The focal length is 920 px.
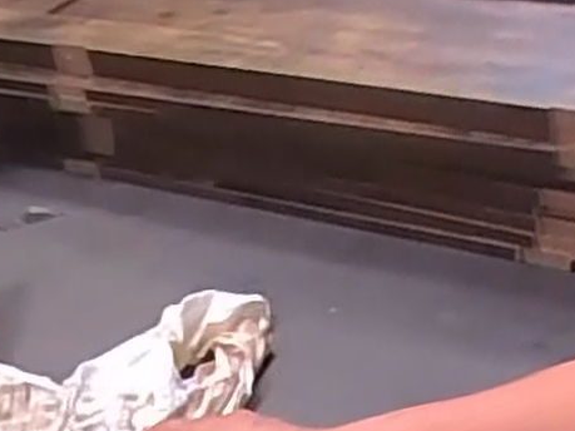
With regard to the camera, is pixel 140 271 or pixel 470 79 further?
pixel 140 271

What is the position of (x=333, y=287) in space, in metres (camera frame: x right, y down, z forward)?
(0.041, 0.061, 0.789)

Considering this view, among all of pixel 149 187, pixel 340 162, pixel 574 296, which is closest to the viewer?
pixel 574 296

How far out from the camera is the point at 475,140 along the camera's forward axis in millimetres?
735

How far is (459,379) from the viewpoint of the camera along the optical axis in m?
0.69

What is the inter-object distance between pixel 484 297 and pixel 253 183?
0.27 metres

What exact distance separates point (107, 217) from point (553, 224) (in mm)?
445

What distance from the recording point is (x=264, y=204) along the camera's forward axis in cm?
91.0

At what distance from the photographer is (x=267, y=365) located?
727 mm

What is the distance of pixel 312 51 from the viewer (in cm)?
84.9

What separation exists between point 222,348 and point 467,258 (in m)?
0.23

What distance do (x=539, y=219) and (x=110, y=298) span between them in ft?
1.25

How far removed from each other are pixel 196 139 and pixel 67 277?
0.18 meters

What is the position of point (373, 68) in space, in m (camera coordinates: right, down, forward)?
(0.076, -0.129, 0.793)

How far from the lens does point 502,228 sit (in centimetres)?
78.9

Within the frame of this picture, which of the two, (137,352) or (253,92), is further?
(253,92)

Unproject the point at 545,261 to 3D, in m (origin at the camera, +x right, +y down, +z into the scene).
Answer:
(0.221, 0.039, 0.773)

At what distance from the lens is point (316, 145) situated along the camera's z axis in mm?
831

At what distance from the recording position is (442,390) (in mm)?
688

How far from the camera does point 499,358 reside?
2.278 feet

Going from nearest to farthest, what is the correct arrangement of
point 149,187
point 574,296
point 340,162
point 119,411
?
point 119,411 → point 574,296 → point 340,162 → point 149,187

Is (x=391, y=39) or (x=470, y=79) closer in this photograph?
(x=470, y=79)

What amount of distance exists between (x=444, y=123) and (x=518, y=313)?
16.4 centimetres
